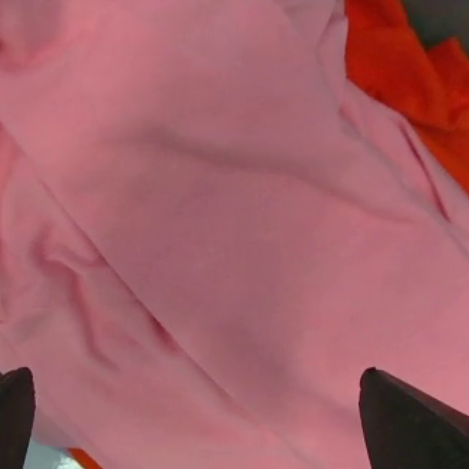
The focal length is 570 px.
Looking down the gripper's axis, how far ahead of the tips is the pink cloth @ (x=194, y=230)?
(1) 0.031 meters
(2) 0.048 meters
2
